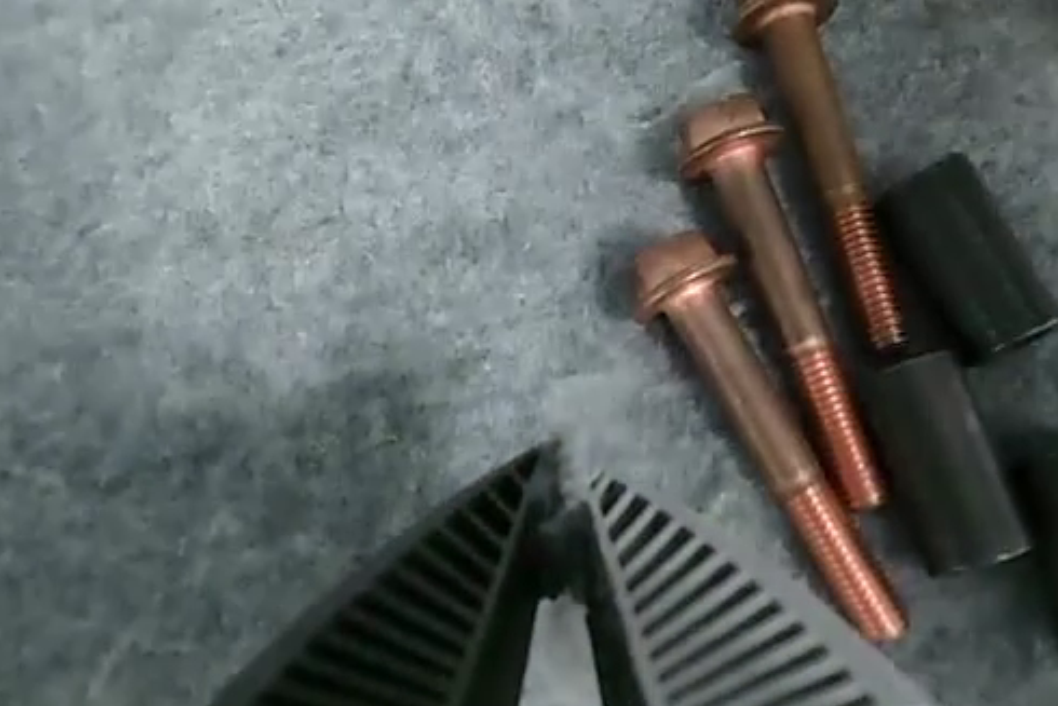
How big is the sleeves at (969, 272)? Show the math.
Real span ≈ 3.3 cm
Edges: (911, 176), (1015, 348)
Span in pixels = √((1015 − 911)² + (348 − 176)²) = 201 px
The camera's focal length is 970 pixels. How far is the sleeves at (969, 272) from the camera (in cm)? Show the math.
Depth = focal length × real span / span in pixels = 970 × 3.3 / 201 = 15.9 cm
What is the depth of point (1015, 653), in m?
0.155
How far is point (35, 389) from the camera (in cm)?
16.9
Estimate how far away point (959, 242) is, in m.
0.160
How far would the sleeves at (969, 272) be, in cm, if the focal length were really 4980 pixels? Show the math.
Depth = focal length × real span / span in pixels = 4980 × 3.3 / 201 = 81.8 cm
